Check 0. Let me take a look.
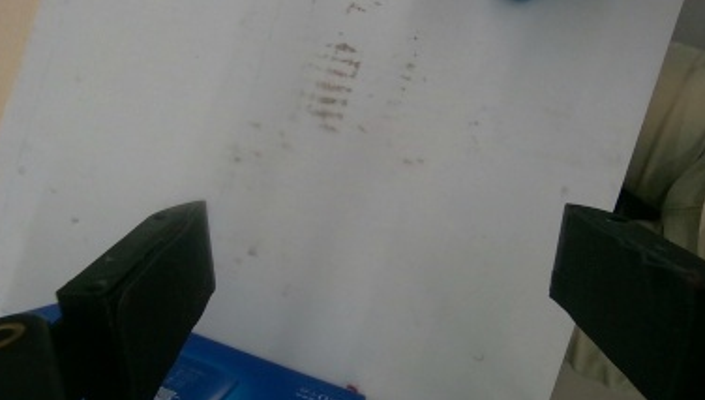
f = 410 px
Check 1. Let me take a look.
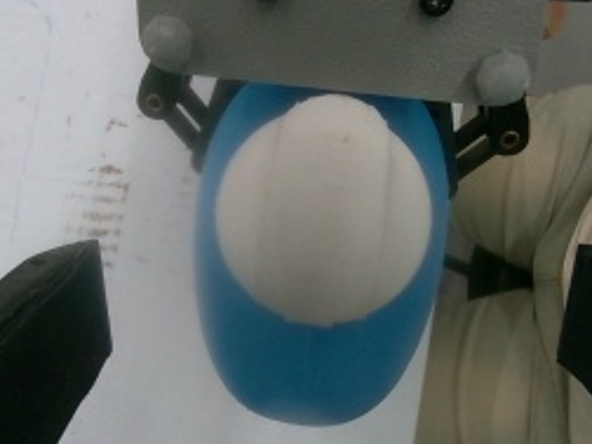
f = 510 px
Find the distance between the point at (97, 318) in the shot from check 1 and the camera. ~4 inches
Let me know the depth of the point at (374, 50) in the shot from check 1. ~4 inches
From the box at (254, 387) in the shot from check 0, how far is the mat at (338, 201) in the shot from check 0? ~6 inches
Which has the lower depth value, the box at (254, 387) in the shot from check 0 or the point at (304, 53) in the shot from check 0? the box at (254, 387) in the shot from check 0
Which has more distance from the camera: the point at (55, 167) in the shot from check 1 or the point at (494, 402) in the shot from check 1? the point at (494, 402) in the shot from check 1
